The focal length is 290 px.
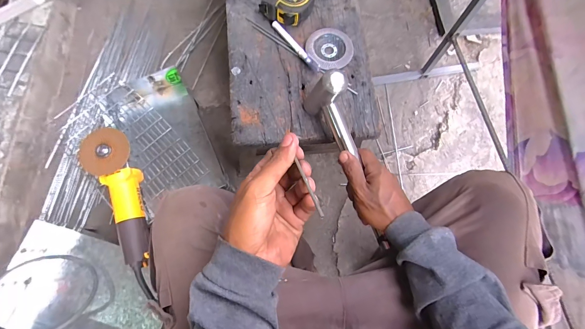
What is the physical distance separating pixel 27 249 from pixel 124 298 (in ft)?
0.794

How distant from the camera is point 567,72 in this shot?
0.655m

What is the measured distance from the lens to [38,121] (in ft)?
2.780

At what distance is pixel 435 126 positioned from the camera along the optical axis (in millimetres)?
910

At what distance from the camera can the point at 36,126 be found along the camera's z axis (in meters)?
0.844

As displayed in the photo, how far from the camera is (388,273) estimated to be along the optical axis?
1.232 ft

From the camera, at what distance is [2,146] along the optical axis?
30.31 inches

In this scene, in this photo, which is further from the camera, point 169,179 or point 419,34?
point 419,34

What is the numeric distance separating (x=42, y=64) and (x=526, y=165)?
4.469 ft

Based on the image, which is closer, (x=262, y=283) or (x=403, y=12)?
(x=262, y=283)

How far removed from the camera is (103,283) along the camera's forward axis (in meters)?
0.671

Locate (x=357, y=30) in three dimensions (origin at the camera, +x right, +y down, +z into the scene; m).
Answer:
(0.117, -0.243, 0.522)

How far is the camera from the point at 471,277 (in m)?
0.309

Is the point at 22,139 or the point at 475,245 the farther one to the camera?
the point at 22,139

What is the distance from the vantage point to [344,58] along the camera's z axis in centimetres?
49.8

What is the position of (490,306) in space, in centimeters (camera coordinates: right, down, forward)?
(20.6, 14.7, 29.9)

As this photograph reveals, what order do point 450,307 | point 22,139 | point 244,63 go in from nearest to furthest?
point 450,307 → point 244,63 → point 22,139

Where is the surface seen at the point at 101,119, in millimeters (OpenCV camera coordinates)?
(-490, -115, 738)

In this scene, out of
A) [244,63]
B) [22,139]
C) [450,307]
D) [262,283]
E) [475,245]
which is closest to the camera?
[262,283]

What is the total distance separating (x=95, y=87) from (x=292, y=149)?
0.912m

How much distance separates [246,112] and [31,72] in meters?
0.800

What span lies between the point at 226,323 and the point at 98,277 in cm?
59.8

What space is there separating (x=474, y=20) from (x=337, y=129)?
0.887 meters
